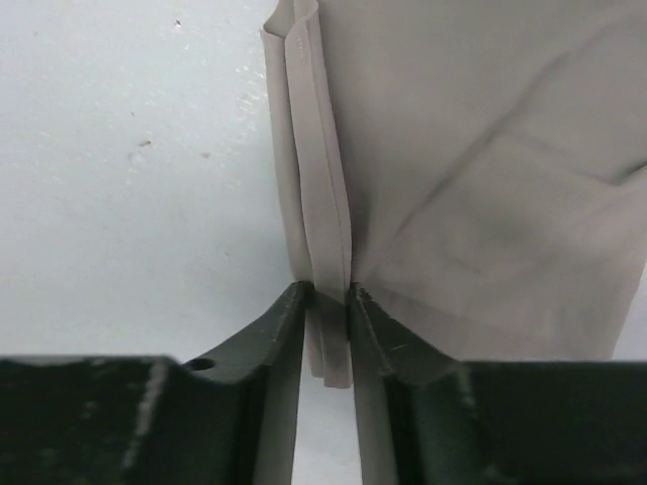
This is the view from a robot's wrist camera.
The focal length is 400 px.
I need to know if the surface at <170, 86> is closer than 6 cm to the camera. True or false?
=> false
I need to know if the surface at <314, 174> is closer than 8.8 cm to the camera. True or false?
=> false
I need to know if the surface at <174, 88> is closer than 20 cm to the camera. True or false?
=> true
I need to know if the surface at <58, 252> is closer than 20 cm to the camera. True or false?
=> true
